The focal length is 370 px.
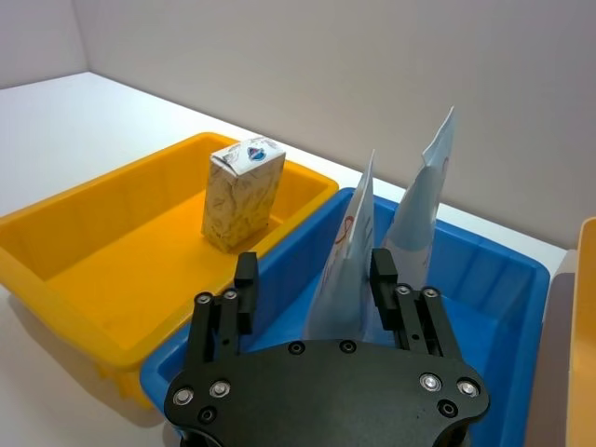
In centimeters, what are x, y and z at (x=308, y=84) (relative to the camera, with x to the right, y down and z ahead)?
(1.1, -16.9, 45.0)

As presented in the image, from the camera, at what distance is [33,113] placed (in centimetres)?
52.9

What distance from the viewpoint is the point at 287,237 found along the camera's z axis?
0.271 metres

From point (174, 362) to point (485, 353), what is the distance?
0.757 ft

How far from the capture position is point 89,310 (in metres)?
0.279

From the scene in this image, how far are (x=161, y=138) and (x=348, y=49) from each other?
278 mm

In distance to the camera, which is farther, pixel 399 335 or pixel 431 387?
pixel 399 335

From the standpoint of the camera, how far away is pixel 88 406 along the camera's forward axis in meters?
0.223

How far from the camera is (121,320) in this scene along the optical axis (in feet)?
0.900

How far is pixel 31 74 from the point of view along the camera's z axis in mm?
642

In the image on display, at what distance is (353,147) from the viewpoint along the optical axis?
0.464 metres

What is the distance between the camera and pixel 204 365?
0.116 m

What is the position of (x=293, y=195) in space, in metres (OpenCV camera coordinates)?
(-0.006, -0.026, 0.358)

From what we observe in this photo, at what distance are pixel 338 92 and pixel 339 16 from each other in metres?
0.081

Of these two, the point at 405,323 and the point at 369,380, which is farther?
the point at 405,323

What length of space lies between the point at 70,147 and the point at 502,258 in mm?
505

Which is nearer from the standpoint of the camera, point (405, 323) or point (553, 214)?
point (405, 323)

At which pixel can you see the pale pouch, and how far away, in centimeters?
(349,262), 15.3 centimeters
